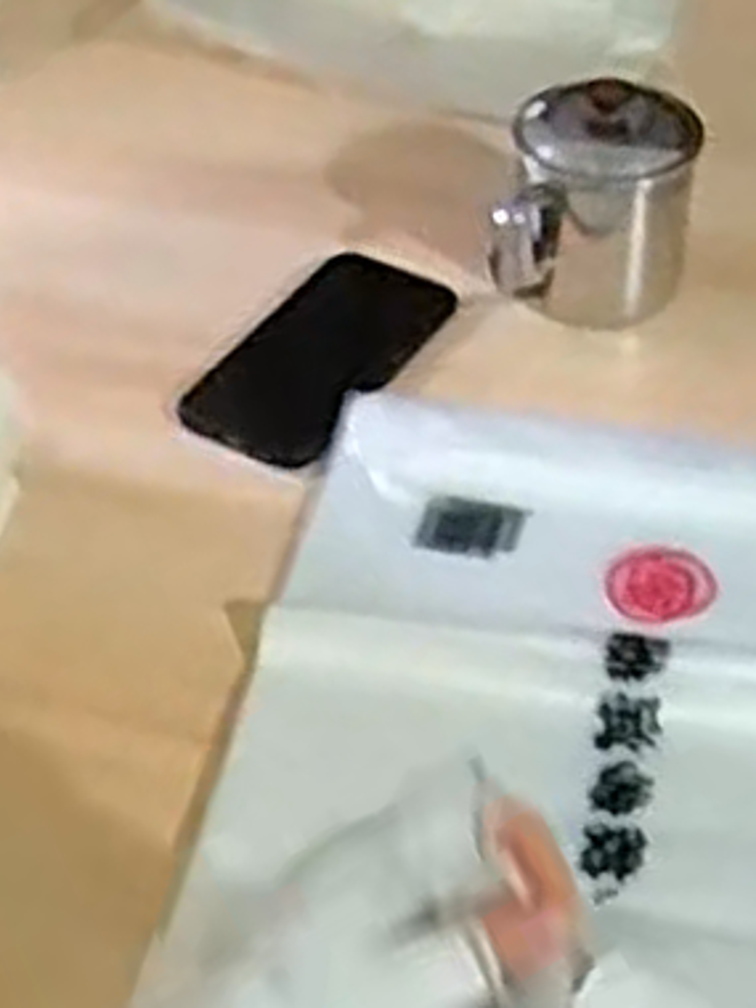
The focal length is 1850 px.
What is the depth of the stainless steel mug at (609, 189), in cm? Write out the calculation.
Opposite edges: (598, 77), (598, 330)
Physical size parallel to the image plane ≈ 12.4 cm
Apparent size = 330 - 77 = 253 px
Depth = focal length · physical size / apparent size = 1850 · 12.4 / 253 = 90.7 cm
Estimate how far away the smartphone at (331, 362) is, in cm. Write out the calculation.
Opposite edges: (410, 271), (231, 452)
Physical size parallel to the image plane ≈ 12.6 cm
Apparent size = √((410 - 231)² + (452 - 271)²) = 255 px
Depth = focal length · physical size / apparent size = 1850 · 12.6 / 255 = 91.4 cm
